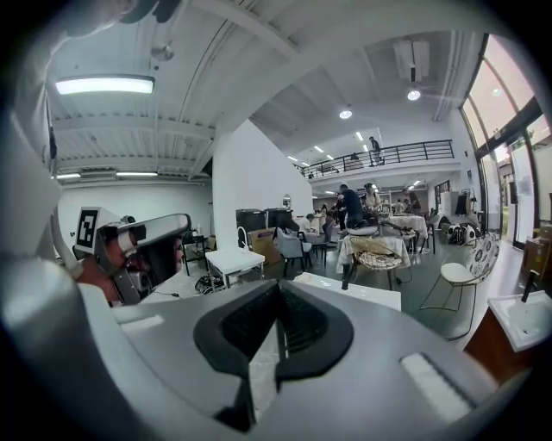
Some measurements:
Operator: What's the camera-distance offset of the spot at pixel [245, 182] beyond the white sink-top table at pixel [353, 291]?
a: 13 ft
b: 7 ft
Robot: b
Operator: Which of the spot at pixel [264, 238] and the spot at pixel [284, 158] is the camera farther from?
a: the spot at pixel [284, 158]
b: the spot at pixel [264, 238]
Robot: a
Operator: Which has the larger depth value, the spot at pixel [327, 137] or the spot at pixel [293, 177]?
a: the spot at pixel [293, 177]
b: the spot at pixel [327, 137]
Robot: b
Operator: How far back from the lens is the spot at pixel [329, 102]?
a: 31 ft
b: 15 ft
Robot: b
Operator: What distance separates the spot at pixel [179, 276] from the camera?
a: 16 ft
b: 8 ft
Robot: b
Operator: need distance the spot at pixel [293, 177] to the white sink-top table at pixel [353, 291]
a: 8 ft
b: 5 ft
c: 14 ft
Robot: c
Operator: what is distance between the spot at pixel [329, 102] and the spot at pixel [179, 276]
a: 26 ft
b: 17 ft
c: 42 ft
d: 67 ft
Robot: a
